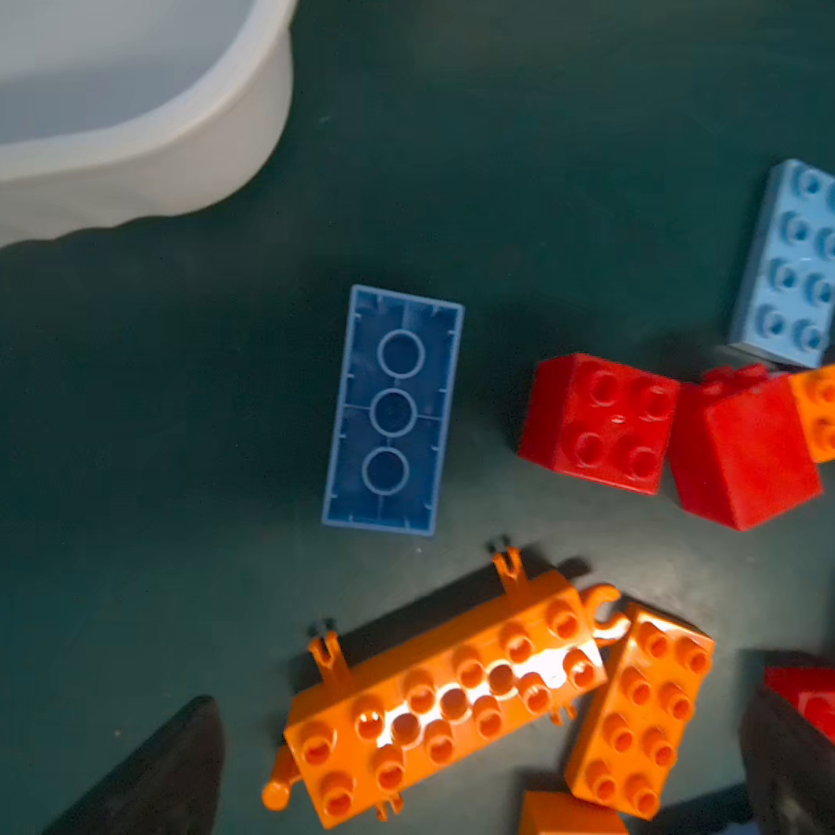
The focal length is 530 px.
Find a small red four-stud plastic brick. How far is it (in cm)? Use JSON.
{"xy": [596, 432], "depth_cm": 14.5}
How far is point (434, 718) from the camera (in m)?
0.158
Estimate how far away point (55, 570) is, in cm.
15.6
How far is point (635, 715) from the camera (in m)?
0.181
